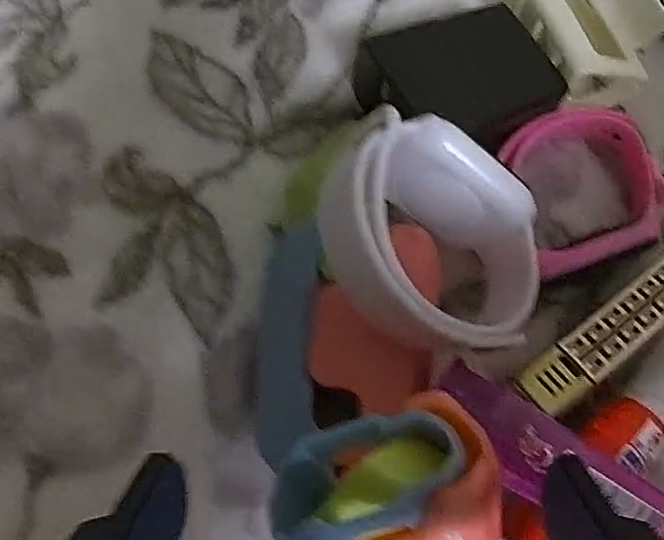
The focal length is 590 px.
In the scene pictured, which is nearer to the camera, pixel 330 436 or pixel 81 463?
pixel 330 436

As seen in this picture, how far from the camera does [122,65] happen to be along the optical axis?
18.9 centimetres

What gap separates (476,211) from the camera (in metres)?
0.141

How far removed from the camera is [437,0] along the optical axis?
195 millimetres

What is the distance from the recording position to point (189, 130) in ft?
0.596

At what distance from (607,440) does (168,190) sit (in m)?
0.145

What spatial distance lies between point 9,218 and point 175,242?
2.44 inches

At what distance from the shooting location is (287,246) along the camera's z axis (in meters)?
0.151

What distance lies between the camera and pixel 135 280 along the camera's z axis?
0.168m

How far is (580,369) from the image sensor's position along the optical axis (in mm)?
140

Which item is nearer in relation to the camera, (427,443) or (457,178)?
(427,443)

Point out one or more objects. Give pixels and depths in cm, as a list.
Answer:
- purple packet [511,429]: 12.8 cm
- white wristband [438,227]: 15.1 cm
- cream clip [581,27]: 16.1 cm
- gold comb [629,322]: 14.4 cm
- pink wristband [591,189]: 17.4 cm
- black box [457,74]: 15.5 cm

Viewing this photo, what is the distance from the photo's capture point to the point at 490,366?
0.524 ft

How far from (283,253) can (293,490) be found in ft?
0.217

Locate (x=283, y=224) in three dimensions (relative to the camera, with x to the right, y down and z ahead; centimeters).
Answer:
(-1.4, -1.3, 17.2)

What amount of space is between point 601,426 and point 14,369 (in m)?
0.172

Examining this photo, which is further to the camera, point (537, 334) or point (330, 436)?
point (537, 334)

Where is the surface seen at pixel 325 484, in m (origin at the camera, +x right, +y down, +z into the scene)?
(-0.001, 0.039, 0.102)
